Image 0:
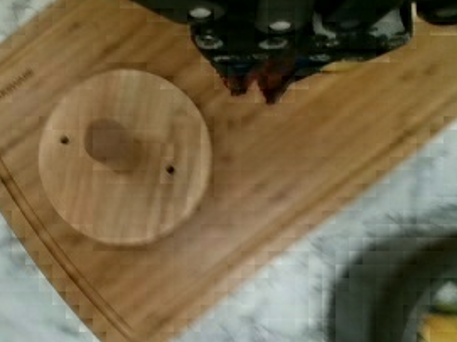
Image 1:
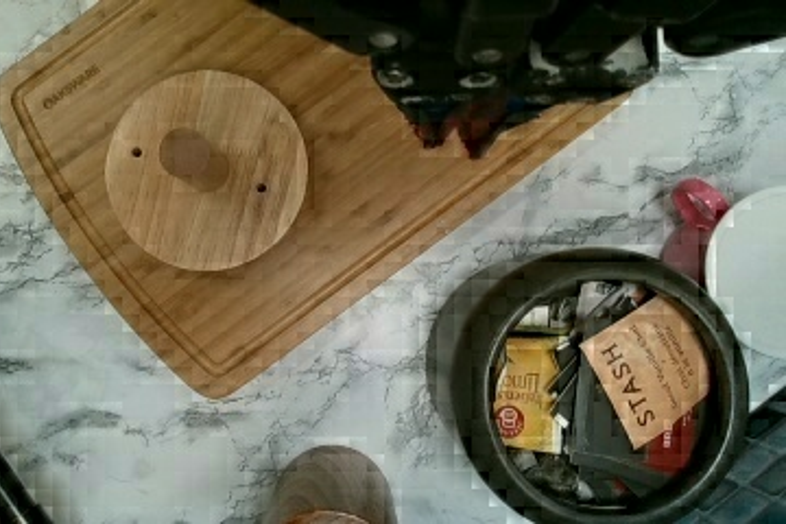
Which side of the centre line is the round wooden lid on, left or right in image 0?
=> Left.
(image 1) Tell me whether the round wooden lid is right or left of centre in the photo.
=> Left.
